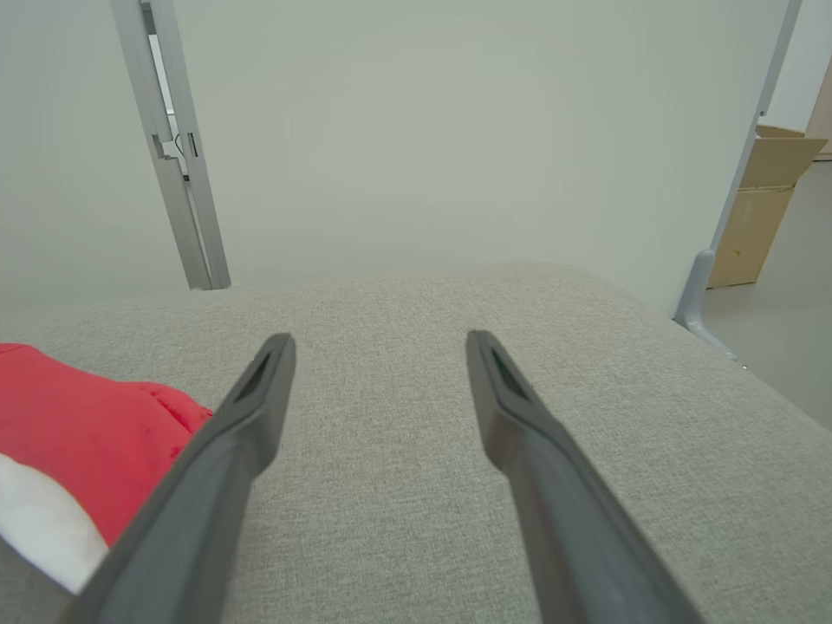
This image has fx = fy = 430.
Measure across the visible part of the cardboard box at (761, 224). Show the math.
Real size ≈ 42.8 cm
Edges: (742, 283), (793, 131)
Apparent size = √((793 − 742)² + (283 − 131)²) = 160 px
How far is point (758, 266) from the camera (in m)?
1.212
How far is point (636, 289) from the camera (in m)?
0.889
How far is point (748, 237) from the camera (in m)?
1.145
